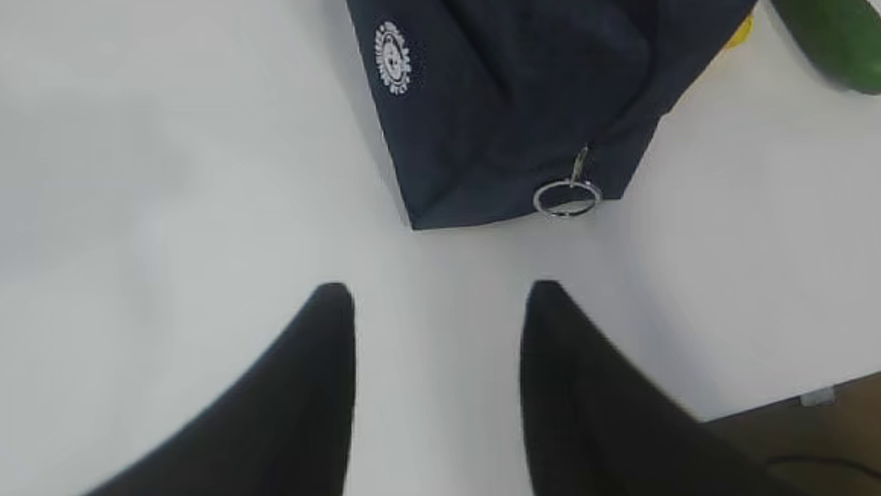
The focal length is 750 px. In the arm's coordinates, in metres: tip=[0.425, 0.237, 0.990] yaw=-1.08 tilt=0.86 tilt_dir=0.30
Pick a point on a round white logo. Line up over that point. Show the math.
Round white logo: pixel (396, 57)
Where the gripper would land: (316, 460)
Gap right in the picture ≈ 0.015 m
Gap up in the picture ≈ 0.153 m
Picture right, in the arm's axes = (cos(yaw), sin(yaw)) = (cos(-1.08), sin(-1.08)) = (0.471, -0.882)
Picture up, in the arm's axes = (-sin(yaw), cos(yaw)) = (0.882, 0.471)
Move = gap right × picture right + gap up × picture up = 0.015 × (0.471, -0.882) + 0.153 × (0.882, 0.471) = (0.142, 0.059) m
New position = tip + move = (0.425, 0.237) + (0.142, 0.059) = (0.567, 0.296) m
Distance to move = √(0.142² + 0.059²) = 0.154 m
Lined up before moving (within 0.02 m)? 0.154 ≥ 0.02, so no
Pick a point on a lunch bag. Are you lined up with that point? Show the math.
Lunch bag: pixel (518, 28)
Where the gripper would land: (316, 460)
Gap right in the picture ≈ 0.041 m
Gap up in the picture ≈ 0.117 m
Picture right, in the arm's axes = (cos(yaw), sin(yaw)) = (cos(-1.08), sin(-1.08)) = (0.471, -0.882)
Picture up, in the arm's axes = (-sin(yaw), cos(yaw)) = (0.882, 0.471)
Move = gap right × picture right + gap up × picture up = 0.041 × (0.471, -0.882) + 0.117 × (0.882, 0.471) = (0.123, 0.019) m
New position = tip + move = (0.425, 0.237) + (0.123, 0.019) = (0.548, 0.256) m
Distance to move = √(0.123² + 0.019²) = 0.124 m
Lined up (within 0.02 m)? 0.124 ≥ 0.02, so no
